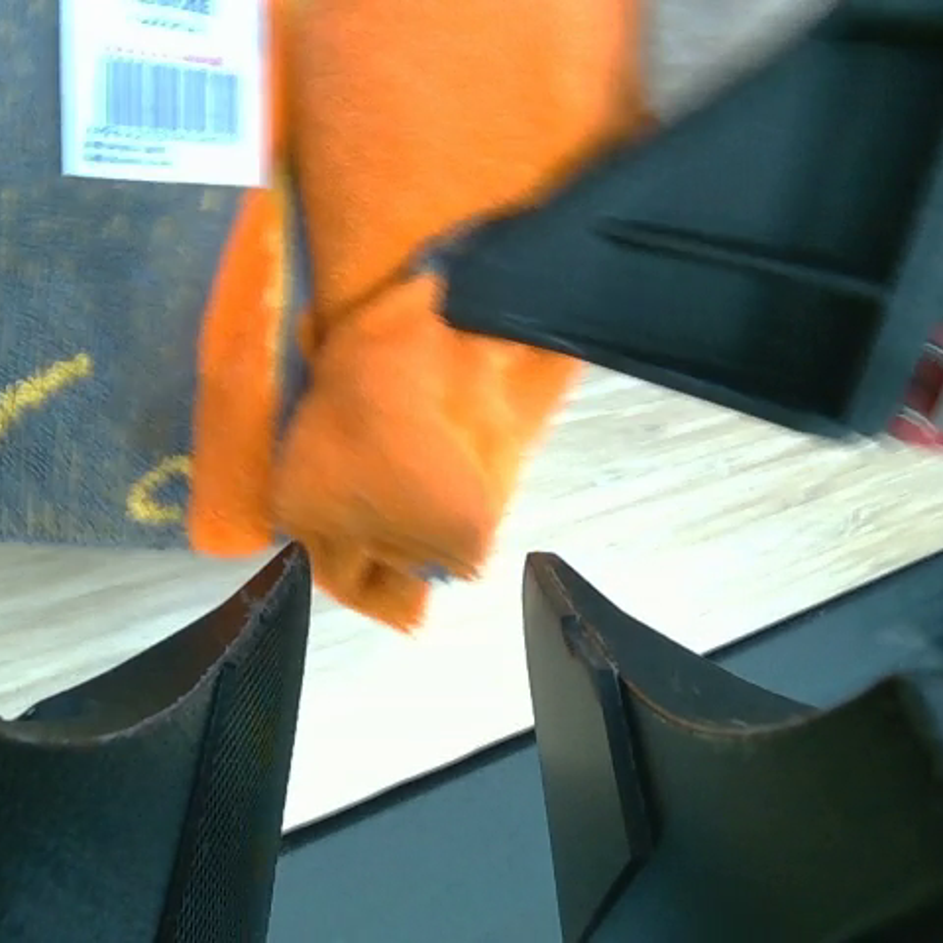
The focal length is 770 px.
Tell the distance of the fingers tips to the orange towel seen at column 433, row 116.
9 cm.
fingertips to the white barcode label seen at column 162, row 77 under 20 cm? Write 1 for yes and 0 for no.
1
